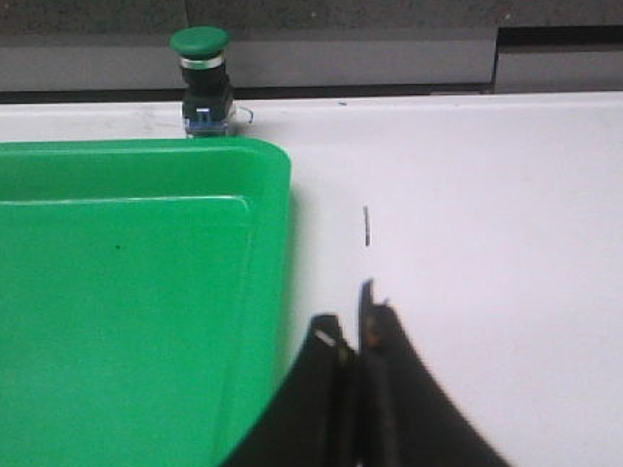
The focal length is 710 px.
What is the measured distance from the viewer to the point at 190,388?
0.314m

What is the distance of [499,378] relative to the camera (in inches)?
12.29

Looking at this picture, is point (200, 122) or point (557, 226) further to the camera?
point (200, 122)

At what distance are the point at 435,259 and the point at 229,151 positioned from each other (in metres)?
0.137

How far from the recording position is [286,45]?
0.521m

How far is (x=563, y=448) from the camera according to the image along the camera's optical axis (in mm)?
283

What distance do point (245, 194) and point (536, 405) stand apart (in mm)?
206

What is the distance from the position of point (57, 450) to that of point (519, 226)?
0.255 m

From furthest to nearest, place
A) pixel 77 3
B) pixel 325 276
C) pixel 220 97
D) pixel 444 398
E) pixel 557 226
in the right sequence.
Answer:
pixel 77 3 → pixel 220 97 → pixel 557 226 → pixel 325 276 → pixel 444 398

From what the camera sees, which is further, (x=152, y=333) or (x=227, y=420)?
(x=152, y=333)

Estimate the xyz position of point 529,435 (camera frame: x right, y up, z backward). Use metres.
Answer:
(0.087, -0.080, -0.288)

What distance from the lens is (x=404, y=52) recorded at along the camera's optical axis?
52.3cm

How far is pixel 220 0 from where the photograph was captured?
0.491m

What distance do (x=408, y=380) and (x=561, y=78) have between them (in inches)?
19.51

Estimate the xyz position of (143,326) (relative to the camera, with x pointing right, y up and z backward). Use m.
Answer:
(-0.079, -0.043, -0.345)

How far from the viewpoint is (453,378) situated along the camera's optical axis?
1.029 feet

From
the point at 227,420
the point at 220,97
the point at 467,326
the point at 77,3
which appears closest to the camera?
the point at 227,420

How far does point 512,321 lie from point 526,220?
0.084 meters

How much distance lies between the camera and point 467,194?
16.69 inches

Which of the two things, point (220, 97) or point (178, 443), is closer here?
point (178, 443)

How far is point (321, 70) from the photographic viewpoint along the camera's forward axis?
53.5 cm

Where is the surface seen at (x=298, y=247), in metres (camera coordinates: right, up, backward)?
(-0.007, -0.008, -0.390)

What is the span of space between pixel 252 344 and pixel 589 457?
5.44 inches
